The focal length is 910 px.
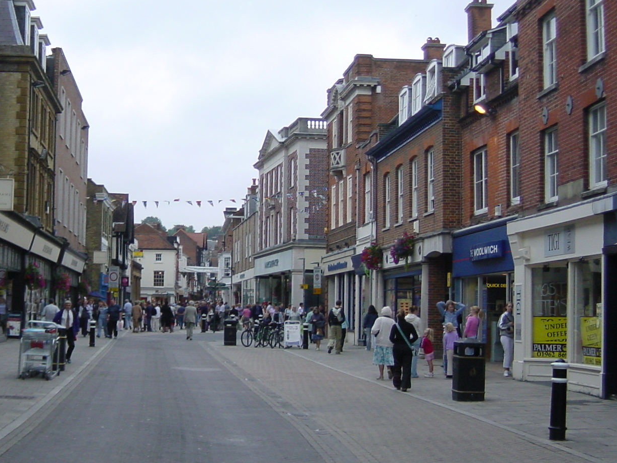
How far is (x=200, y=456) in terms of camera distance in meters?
9.52

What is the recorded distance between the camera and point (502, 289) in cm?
2448

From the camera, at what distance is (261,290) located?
66.5 m

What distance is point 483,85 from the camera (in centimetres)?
2499

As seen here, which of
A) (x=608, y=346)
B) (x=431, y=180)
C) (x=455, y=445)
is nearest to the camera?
(x=455, y=445)

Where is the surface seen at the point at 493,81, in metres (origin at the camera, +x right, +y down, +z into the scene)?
(4.79, -3.89, 24.03)

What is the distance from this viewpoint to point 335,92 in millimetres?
41483

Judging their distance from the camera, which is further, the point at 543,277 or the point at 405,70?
the point at 405,70

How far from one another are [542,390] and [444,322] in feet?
9.51

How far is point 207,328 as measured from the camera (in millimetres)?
51930

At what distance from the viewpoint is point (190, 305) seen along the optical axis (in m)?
41.5

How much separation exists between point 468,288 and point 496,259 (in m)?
3.05

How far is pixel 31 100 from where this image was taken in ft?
111

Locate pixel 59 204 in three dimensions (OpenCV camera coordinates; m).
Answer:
(-12.40, -1.35, 44.46)

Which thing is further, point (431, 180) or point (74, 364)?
point (431, 180)

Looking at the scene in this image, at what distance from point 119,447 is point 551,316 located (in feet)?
41.7

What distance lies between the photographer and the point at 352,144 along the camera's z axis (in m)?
38.6

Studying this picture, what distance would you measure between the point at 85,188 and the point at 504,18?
36.9m

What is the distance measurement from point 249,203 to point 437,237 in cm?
4663

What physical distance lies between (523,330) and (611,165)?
17.1 feet

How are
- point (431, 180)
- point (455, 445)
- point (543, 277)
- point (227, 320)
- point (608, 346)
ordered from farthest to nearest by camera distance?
point (227, 320)
point (431, 180)
point (543, 277)
point (608, 346)
point (455, 445)

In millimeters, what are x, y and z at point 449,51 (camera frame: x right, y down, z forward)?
(4472, -5704, 29349)
